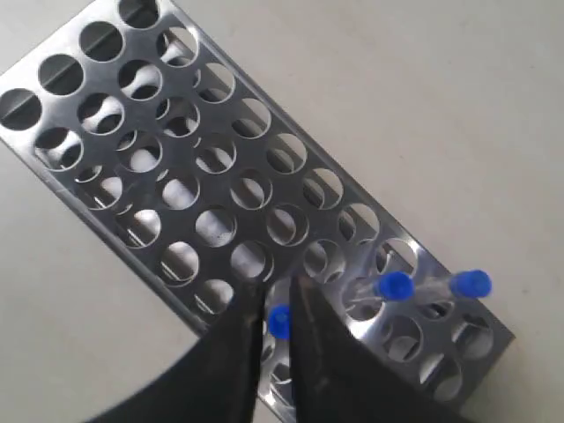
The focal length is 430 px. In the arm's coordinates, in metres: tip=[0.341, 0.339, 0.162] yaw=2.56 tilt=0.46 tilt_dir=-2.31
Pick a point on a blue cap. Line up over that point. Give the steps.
Blue cap: at (394, 286)
Spot straight below the gripper: (253, 264)
Error right in the image ≈ 0.055 m
Error up in the image ≈ 0.000 m
Image right, in the arm's axes = (cos(yaw), sin(yaw)) = (cos(2.56), sin(2.56)) = (-0.836, 0.549)
Image up, in the arm's axes = (-sin(yaw), cos(yaw)) = (-0.549, -0.836)
Move = error right × image right + error up × image up = 0.055 × (-0.836, 0.549) + 0.000 × (-0.549, -0.836) = (-0.046, 0.030) m
New position = tip + move = (0.341, 0.339) + (-0.046, 0.030) = (0.295, 0.369) m
Length of the move = √((-0.046)² + 0.030²) = 0.055 m
Lined up before the move (within 0.02 m)? 0.055 ≥ 0.02, so no
